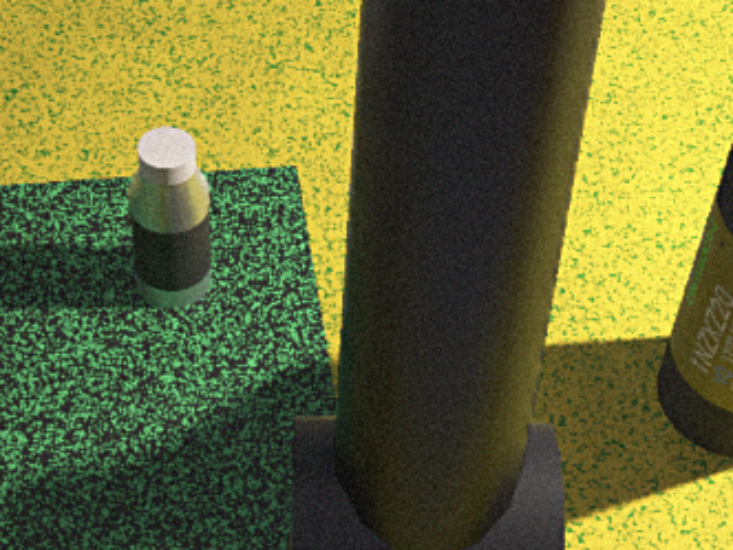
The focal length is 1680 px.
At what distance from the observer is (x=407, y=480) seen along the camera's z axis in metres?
0.663

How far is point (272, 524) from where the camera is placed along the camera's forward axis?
86.5 centimetres

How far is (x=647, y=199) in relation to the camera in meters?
1.029

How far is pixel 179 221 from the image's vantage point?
89.9 cm

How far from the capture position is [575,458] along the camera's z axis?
90.3 cm

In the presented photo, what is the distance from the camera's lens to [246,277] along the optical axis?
97.1 centimetres
